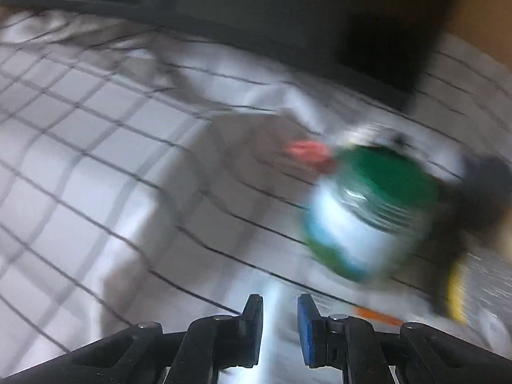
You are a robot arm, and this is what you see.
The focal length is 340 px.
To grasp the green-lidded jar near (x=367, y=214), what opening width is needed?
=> approx. 7.6 centimetres
